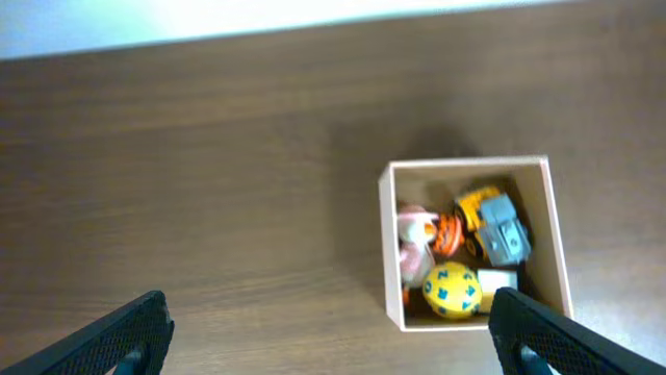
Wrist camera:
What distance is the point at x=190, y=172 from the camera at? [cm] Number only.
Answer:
50.9
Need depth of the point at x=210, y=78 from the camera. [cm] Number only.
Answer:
54.1
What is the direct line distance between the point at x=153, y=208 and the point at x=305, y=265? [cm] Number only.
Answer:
24.0
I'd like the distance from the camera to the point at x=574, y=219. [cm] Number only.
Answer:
48.8
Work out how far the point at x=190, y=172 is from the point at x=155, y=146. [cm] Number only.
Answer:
7.2
